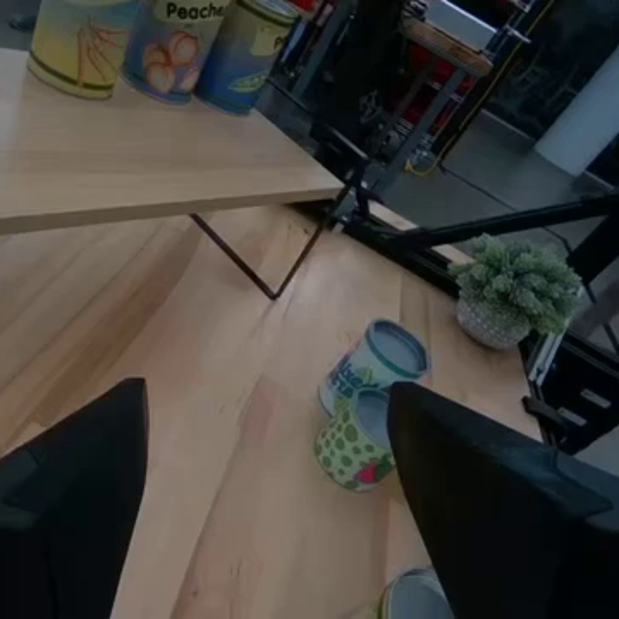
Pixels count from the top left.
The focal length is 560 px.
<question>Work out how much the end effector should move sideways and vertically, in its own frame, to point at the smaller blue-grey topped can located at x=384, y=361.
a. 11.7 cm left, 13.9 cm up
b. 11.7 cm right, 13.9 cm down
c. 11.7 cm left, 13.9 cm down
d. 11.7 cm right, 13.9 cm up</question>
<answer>b</answer>
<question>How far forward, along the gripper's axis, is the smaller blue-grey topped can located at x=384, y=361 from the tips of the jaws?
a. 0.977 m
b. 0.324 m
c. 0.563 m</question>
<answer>b</answer>
